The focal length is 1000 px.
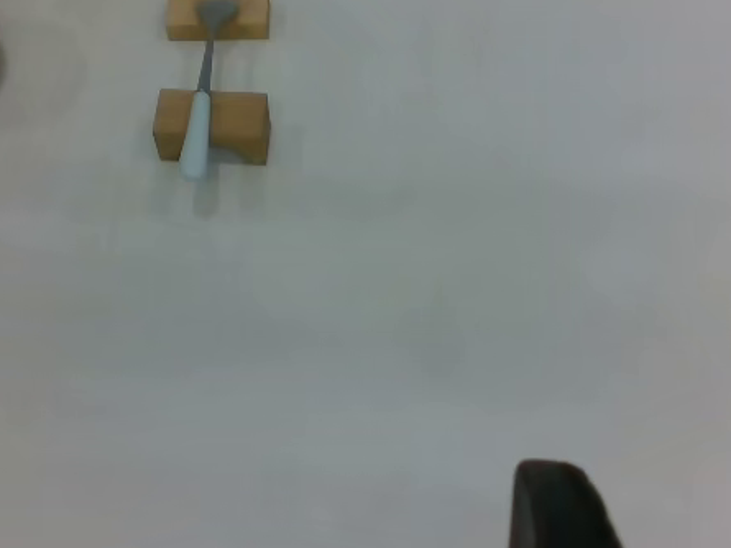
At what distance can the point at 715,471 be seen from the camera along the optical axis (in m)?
0.476

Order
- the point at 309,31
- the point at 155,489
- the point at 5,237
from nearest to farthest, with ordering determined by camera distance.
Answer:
the point at 155,489 < the point at 5,237 < the point at 309,31

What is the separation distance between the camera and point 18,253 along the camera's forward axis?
518 mm

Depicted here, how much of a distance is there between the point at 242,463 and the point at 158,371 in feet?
0.208

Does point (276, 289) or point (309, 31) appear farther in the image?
point (309, 31)

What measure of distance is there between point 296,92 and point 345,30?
0.054m

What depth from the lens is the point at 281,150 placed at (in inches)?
21.78

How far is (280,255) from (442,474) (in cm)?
14.1

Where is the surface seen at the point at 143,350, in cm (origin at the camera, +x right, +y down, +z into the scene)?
(-11.1, 3.8, 49.4)

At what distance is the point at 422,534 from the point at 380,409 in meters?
0.061

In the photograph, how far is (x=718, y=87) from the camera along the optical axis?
581 mm

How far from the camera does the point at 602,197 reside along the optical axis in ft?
1.788

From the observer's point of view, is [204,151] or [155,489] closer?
[155,489]

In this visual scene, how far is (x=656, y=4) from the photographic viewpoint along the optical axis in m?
0.609

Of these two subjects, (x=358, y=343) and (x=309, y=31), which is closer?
(x=358, y=343)

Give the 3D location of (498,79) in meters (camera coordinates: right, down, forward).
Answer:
(0.076, -0.112, 0.580)

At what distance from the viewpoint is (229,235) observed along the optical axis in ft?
1.729

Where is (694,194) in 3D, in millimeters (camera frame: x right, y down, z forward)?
(174, -43, 547)

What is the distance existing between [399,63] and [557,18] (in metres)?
0.099

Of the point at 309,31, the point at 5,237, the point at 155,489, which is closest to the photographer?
the point at 155,489

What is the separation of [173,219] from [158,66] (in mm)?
105

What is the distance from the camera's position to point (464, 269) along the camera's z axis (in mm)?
521

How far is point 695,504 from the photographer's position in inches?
18.45
